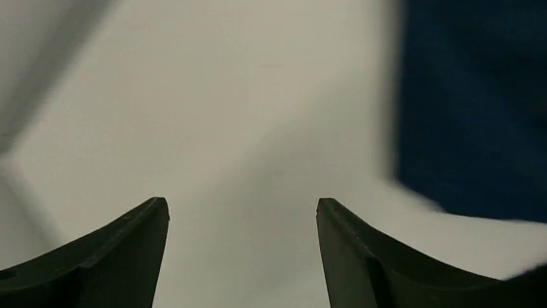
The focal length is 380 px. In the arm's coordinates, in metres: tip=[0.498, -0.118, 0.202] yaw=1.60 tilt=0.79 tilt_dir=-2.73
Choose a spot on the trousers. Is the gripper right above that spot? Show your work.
Trousers: at (486, 72)
Where the gripper would land: (330, 149)
Gap right in the image ≈ 0.114 m
Gap up in the image ≈ 0.061 m
Image right, in the arm's axes = (cos(yaw), sin(yaw)) = (cos(1.60), sin(1.60)) = (-0.029, 1.000)
Image up, in the arm's axes = (-sin(yaw), cos(yaw)) = (-1.000, -0.029)
Move = gap right × image right + gap up × image up = 0.114 × (-0.029, 1.000) + 0.061 × (-1.000, -0.029) = (-0.064, 0.112) m
Target = tip + move = (0.498, -0.118) + (-0.064, 0.112) = (0.434, -0.006) m
Distance to move = √((-0.064)² + 0.112²) = 0.129 m
Lined up (within 0.02 m)? 0.129 ≥ 0.02, so no
